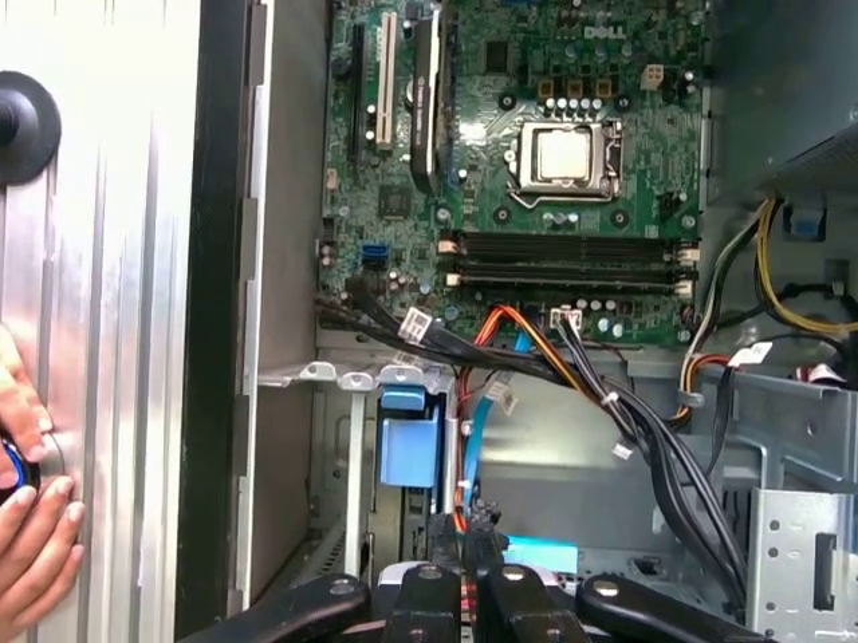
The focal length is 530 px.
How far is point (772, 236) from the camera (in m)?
0.34
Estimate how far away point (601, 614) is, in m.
0.10
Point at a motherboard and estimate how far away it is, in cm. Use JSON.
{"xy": [514, 157], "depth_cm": 34.3}
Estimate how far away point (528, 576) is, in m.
0.11
